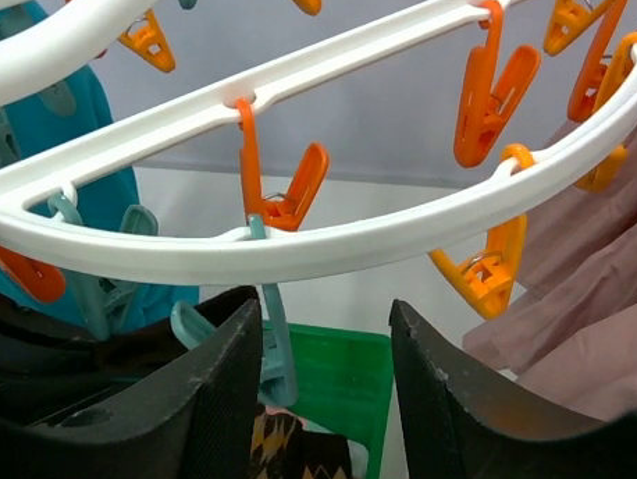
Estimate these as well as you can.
Operator: Is the camera more than 3 cm away from the spot at (597, 471)? Return JSON.
Robot: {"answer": true}
Operator: Report the depth value at the spot at (338, 426). I need it in centimetres. Return JSON.
Robot: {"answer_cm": 56.8}
Operator: camera to the spot at (189, 181) distance pls
I need it in centimetres. Return JSON.
Robot: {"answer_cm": 86.1}
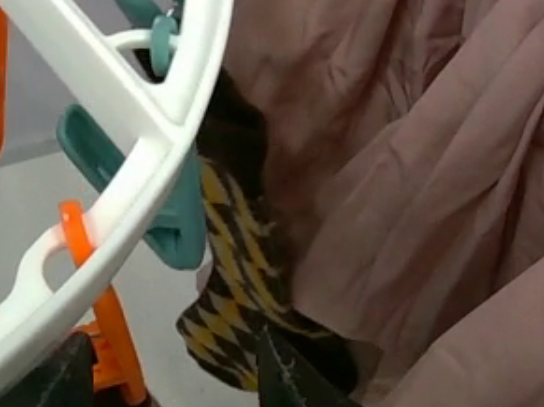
Operator: Is the camera more than 100 cm away from the spot at (17, 118)? Return JSON.
Robot: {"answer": false}
Operator: Report the depth value at the spot at (0, 217). I need it in centimetres. Return JSON.
Robot: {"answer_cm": 63.9}
Operator: camera to the spot at (28, 217) distance pls
I need it in centimetres. Return JSON.
Robot: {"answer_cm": 64.0}
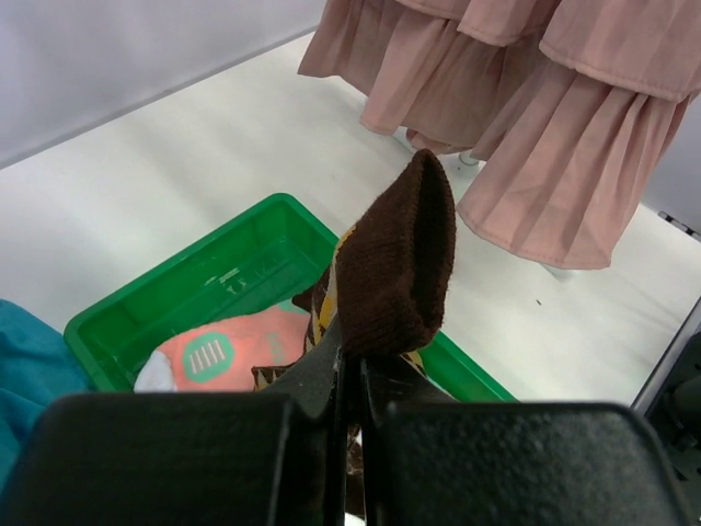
Operator: Is the camera more than 20 cm away from the spot at (666, 351)? Return JSON.
Robot: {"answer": true}
Operator: Report the depth value at the spot at (471, 41). I need it in centimetres. Return JSON.
Robot: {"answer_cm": 33.2}
Operator: camera to the spot at (346, 339) distance pls
I need it in centimetres. Return JSON.
Robot: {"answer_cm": 10.6}
